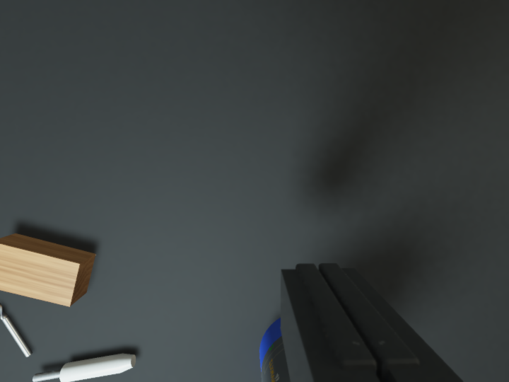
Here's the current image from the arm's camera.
**Question:** how much to move the arm left or right and up or down so it lines up with the plug
Roughly is fine.
**Answer:** left by 4 inches; down by 3 inches

**Question:** how much to move the arm left or right and up or down so it lines up with the drill bit
Roughly is fine.
**Answer:** left by 6 inches; down by 2 inches

**Question:** how much to move the arm left or right and up or down so it lines up with the spot at (363, 52)
Roughly is fine.
**Answer:** right by 2 inches; up by 4 inches

**Question:** how much to move the arm left or right and up or down so it lines up with the spot at (70, 180)
Roughly is fine.
**Answer:** left by 5 inches; up by 1 inch

**Question:** how much to move the arm left or right and up or down so it lines up with the spot at (439, 75)
Roughly is fine.
**Answer:** right by 3 inches; up by 4 inches

**Question:** How far is the spot at (70, 180) beyond where the jaws currently end, along the gripper axis? Roughly is fine.
**Answer:** ~2 inches

